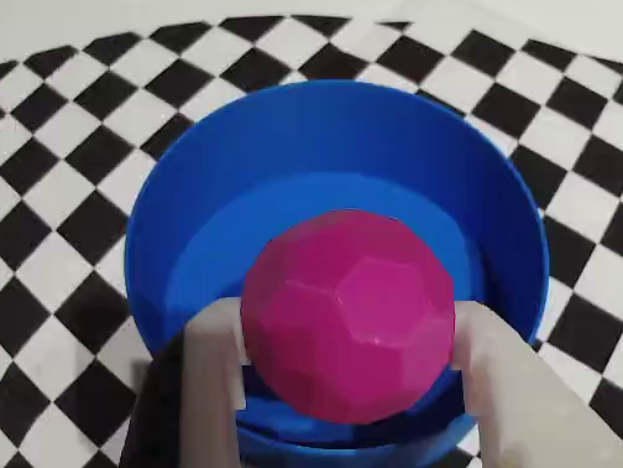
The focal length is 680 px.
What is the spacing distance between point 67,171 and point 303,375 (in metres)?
0.14

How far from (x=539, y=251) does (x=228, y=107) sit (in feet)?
0.29

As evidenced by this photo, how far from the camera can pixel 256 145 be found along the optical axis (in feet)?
0.64

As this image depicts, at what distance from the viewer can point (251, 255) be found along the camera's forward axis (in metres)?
0.20

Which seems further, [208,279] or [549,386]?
[208,279]

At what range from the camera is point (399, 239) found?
0.377 ft

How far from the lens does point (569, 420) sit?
0.08 m

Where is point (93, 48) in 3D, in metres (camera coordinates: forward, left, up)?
(0.247, 0.089, 0.072)

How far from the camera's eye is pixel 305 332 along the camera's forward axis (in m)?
0.11

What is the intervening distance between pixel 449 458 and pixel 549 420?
88 millimetres

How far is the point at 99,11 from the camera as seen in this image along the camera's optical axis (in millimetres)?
260

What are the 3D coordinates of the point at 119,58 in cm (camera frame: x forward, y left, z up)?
(24.3, 7.6, 6.6)

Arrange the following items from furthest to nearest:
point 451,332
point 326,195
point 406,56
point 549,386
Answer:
point 406,56
point 326,195
point 451,332
point 549,386

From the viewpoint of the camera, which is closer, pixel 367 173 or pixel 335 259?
pixel 335 259

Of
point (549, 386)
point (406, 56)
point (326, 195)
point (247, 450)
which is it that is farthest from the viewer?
point (406, 56)

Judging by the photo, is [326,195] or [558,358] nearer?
[558,358]

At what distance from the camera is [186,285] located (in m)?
0.19

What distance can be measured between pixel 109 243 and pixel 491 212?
114mm

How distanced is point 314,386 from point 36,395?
10.8 centimetres

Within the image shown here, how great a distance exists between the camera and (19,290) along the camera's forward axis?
192mm

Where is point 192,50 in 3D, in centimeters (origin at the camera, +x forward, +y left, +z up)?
(24.4, 4.6, 6.8)

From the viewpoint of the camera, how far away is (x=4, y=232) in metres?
0.20

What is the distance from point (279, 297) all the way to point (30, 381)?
0.11 m
